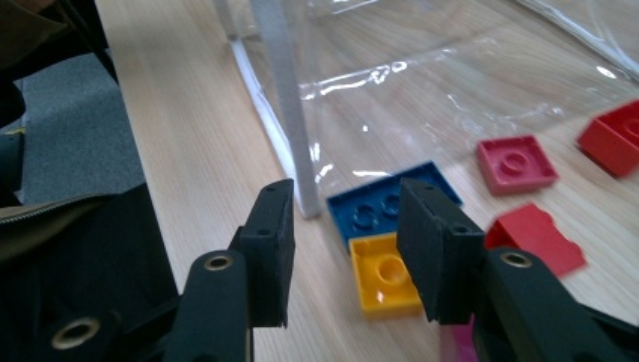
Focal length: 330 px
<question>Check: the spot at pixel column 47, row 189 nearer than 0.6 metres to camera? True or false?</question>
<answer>false</answer>
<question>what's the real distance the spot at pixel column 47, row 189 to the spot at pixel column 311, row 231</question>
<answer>around 1.261 metres</answer>
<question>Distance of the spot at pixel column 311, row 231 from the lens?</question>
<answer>around 0.180 metres</answer>
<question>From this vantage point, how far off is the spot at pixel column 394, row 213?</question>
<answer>around 0.173 metres</answer>
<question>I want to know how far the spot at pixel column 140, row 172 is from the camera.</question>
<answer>around 1.070 metres</answer>
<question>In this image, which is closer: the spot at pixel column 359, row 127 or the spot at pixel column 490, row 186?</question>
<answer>the spot at pixel column 490, row 186</answer>
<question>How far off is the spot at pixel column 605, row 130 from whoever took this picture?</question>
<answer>around 0.174 metres</answer>
